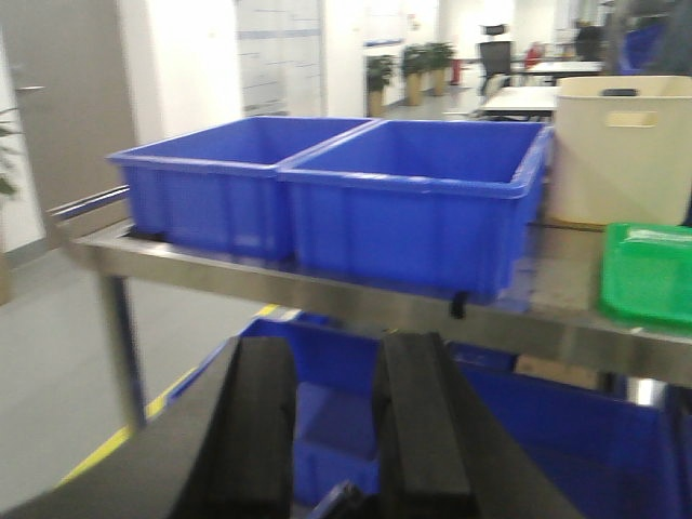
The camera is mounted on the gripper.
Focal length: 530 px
- Between the surface at (x=217, y=204) and the surface at (x=610, y=316), which is at greater depth?
- the surface at (x=217, y=204)
- Depth check: is the surface at (x=476, y=161) in front of the surface at (x=656, y=209) from the camera's point of view?
- no
- Work out which of the surface at (x=230, y=449) and the surface at (x=520, y=307) is closer to the camera.
- the surface at (x=230, y=449)
- Let me know the depth of the surface at (x=291, y=211). I need it in centimeters.
- 82.9 cm
- Length of the straight line joining the surface at (x=520, y=307) and the surface at (x=230, y=449) (centimeters)?
- 64.4 cm
